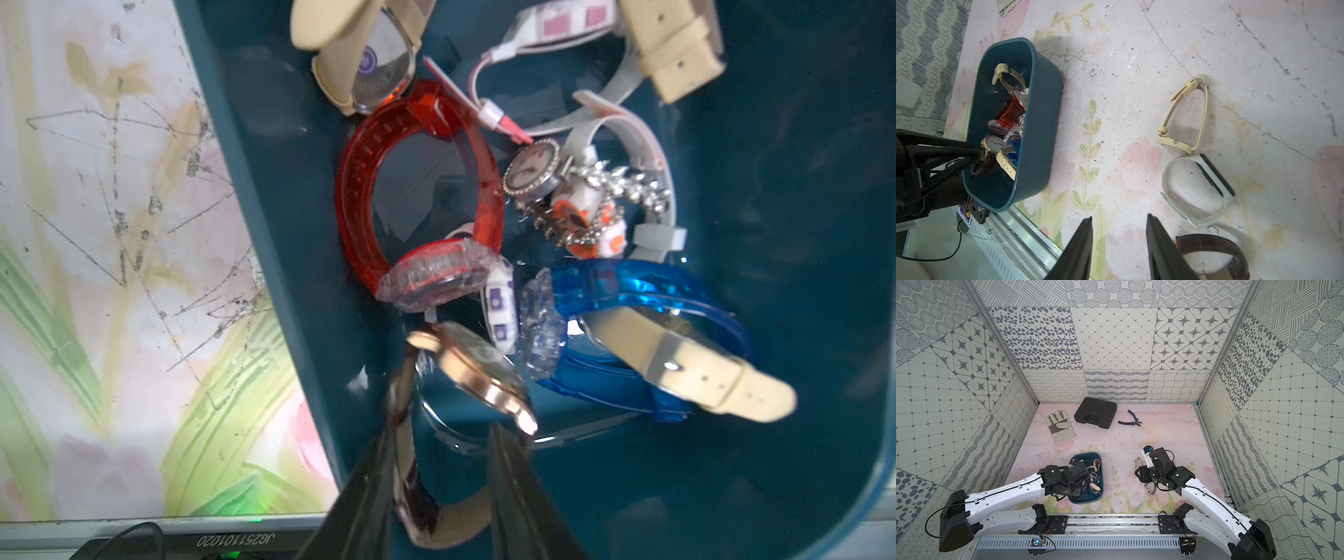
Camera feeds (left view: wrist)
The gap between the jaw tips and the dark teal tray near 776,145 is about 14 cm.
